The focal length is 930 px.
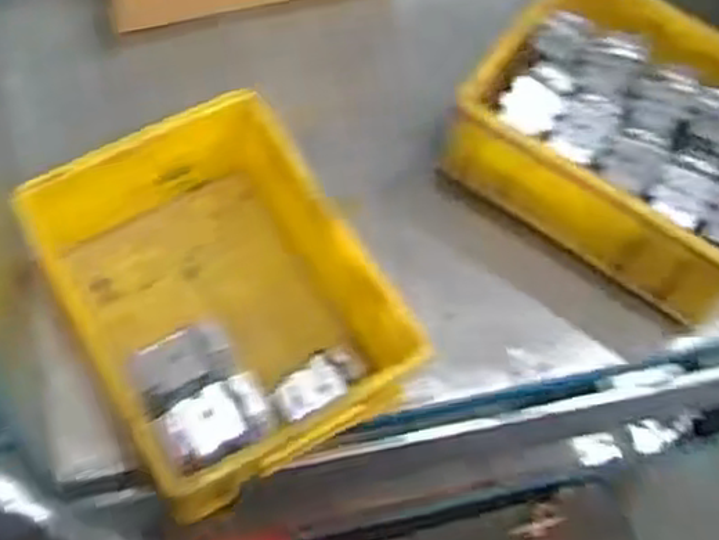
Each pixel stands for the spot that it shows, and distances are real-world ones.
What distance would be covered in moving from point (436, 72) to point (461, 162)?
0.18 m

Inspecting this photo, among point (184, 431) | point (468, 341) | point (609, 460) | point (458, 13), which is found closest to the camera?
point (184, 431)

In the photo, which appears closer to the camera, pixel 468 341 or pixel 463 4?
pixel 468 341

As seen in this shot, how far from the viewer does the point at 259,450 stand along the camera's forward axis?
781 millimetres

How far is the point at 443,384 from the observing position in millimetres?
995

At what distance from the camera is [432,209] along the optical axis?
1.03 m

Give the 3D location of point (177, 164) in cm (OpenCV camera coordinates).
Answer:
(-17.5, -10.2, 88.1)

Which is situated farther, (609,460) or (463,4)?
(609,460)

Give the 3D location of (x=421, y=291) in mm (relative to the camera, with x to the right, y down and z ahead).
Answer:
(67, 23, 1035)

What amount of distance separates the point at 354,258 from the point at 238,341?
0.524 feet

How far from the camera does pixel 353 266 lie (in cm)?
88.9

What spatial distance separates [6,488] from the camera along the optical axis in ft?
2.01

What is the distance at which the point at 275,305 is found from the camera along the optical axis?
0.95 meters

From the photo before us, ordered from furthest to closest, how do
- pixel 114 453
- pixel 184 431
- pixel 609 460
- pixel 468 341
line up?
pixel 609 460, pixel 468 341, pixel 114 453, pixel 184 431

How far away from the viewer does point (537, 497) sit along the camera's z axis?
1449mm

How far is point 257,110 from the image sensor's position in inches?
34.34

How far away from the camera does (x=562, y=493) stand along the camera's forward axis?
1.45m

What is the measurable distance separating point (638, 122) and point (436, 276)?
26.1cm

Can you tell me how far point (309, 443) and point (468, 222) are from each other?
32.9 centimetres

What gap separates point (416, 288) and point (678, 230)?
28.4cm

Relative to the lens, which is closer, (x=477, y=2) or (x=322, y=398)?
(x=322, y=398)

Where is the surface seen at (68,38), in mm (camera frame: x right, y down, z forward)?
(-352, -280, 1091)

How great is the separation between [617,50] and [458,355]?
0.35 m
